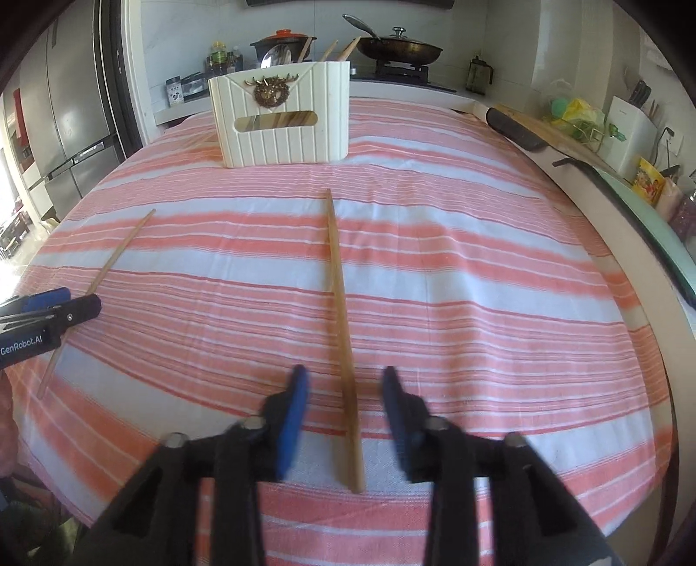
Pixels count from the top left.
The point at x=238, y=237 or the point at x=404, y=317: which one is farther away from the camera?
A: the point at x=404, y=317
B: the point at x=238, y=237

B

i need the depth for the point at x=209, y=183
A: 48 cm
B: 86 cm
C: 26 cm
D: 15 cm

C

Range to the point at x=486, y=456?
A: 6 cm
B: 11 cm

A

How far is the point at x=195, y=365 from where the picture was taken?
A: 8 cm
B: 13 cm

B

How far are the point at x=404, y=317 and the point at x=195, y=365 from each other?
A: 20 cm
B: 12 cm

B

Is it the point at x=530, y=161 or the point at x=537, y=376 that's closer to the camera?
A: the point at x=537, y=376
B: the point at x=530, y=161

A

